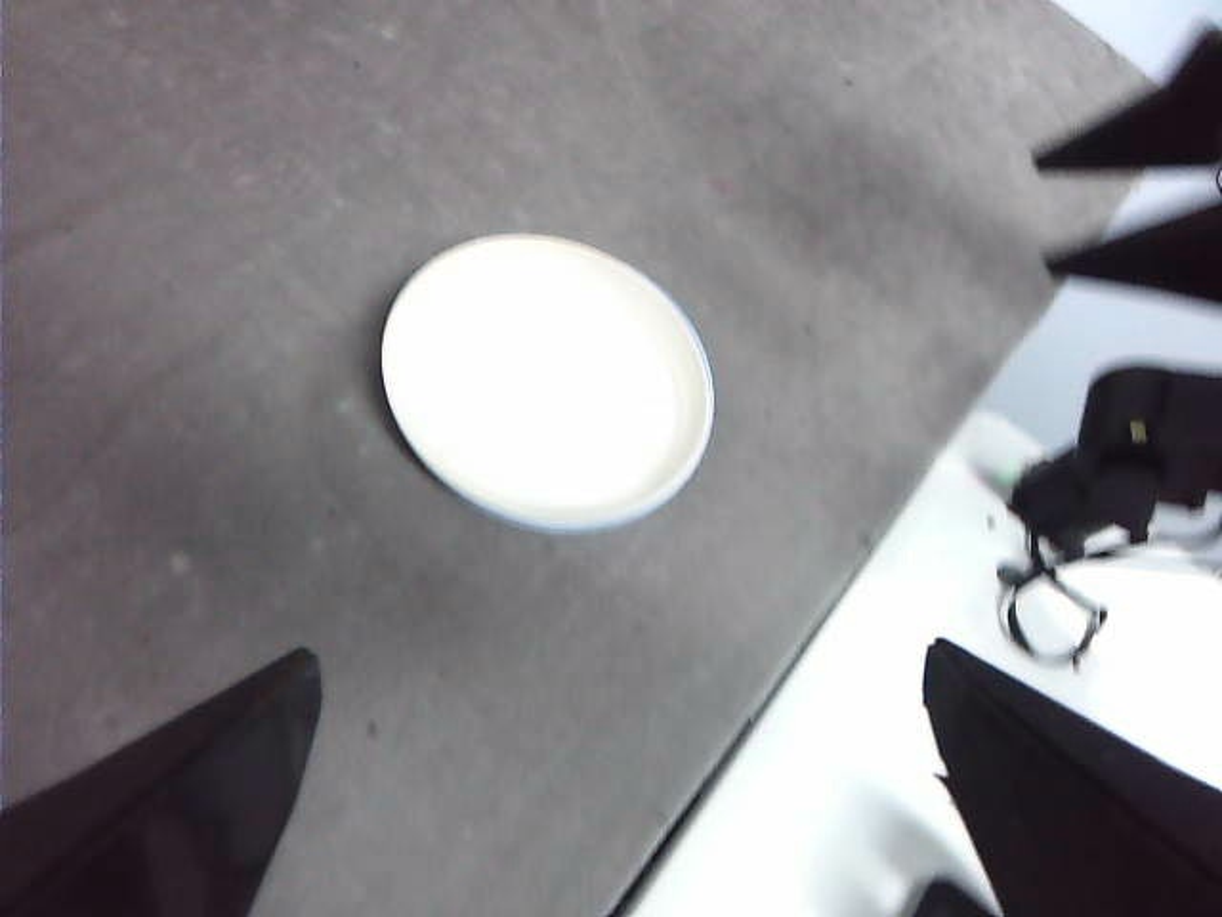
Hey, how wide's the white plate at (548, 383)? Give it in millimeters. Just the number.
205

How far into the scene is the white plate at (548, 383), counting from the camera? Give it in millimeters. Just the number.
548

